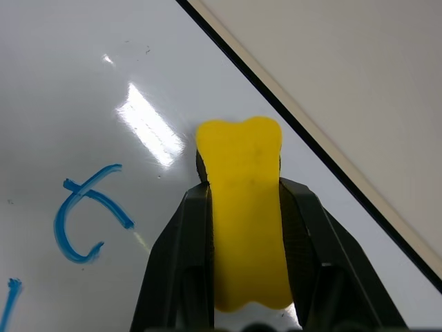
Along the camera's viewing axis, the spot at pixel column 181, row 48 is 5.1 inches out.
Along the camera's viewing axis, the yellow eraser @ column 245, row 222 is 3.6 inches out.
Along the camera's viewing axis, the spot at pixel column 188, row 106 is 4.9 inches out.
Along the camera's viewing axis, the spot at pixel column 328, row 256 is 2.5 inches out.
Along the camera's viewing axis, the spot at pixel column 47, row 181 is 4.4 inches out.
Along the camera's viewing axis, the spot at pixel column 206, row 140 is 3.8 inches out.
